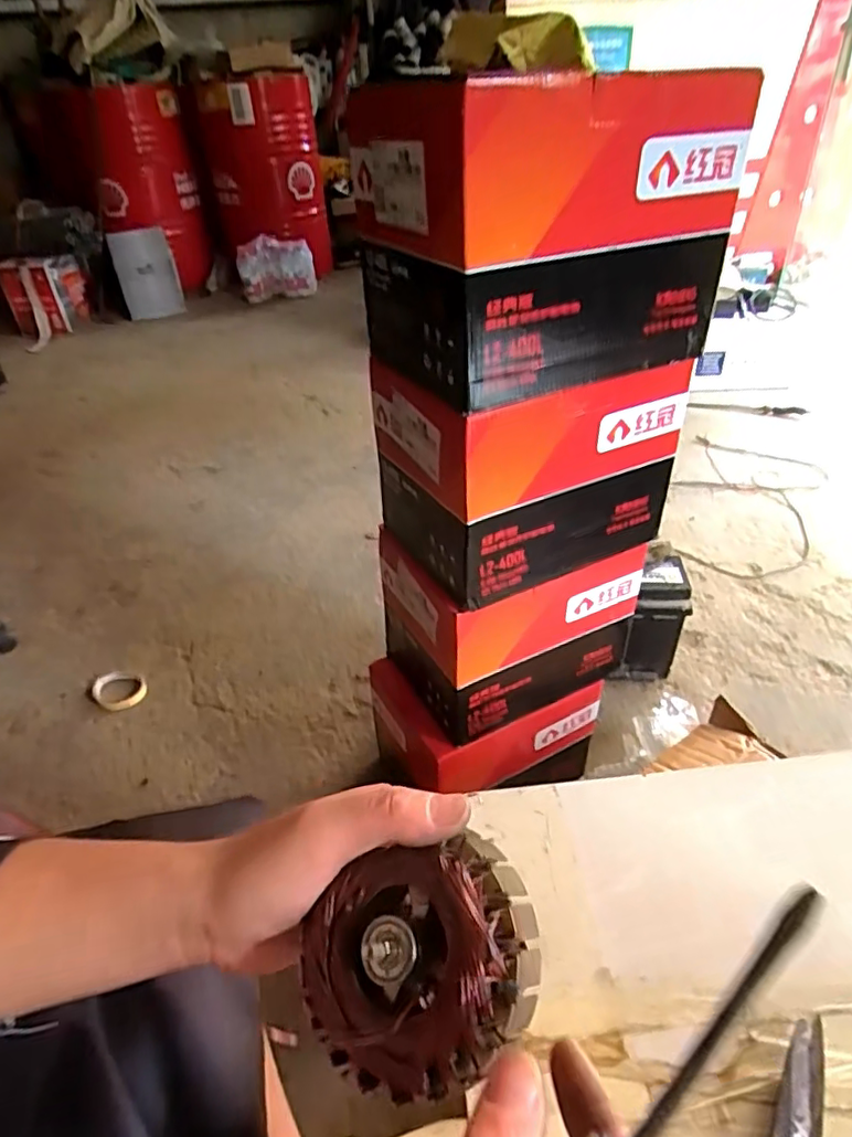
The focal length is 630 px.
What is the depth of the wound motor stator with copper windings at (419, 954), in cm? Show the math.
Opposite edges: (430, 845), (430, 1101)
Actual size ≈ 9.4 cm
Apparent size = 1101 - 845 = 256 px
Depth = focal length × actual size / apparent size = 630 × 9.4 / 256 = 23.1 cm
